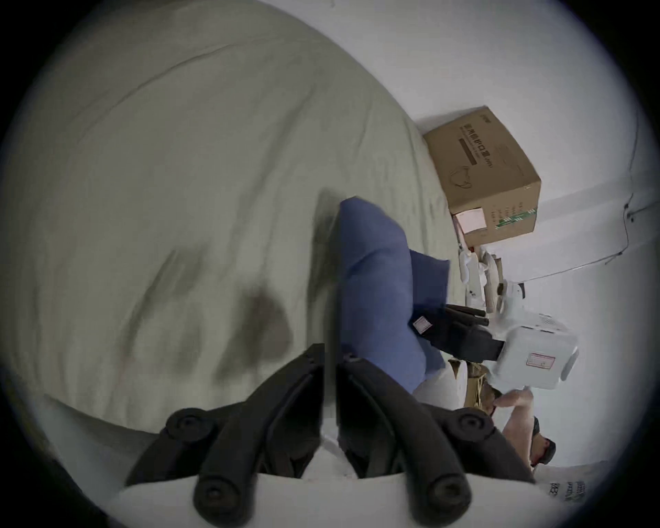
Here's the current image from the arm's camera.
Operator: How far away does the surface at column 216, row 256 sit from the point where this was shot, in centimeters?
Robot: 10.8
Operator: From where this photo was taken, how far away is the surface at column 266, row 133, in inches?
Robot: 5.8
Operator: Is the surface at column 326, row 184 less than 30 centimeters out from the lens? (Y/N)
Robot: Y.
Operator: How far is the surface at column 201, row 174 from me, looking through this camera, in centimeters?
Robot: 10.6
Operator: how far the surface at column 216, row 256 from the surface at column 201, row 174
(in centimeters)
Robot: 6.0
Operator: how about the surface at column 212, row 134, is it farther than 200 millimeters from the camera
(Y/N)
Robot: N.
